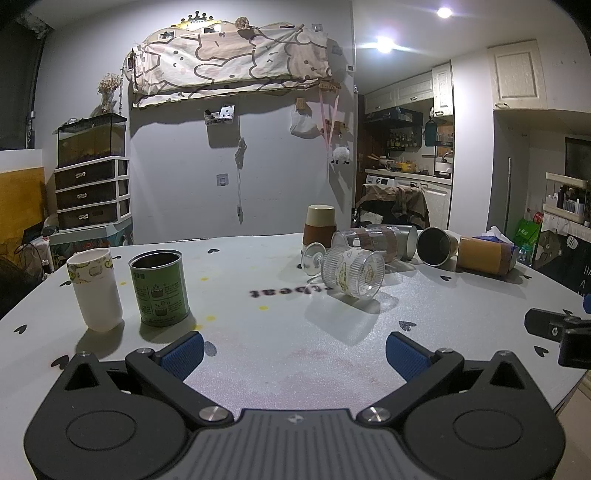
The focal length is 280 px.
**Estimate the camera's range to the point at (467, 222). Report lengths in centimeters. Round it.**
Roughly 178 centimeters from the viewpoint.

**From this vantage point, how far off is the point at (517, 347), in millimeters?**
Around 264 millimeters.

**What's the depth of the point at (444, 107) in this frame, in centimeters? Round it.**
It's about 176 centimeters away.

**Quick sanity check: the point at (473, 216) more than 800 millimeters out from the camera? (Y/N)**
Y

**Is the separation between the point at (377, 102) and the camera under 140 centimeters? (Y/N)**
N

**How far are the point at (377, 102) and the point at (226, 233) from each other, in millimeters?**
It's about 2751 millimeters.

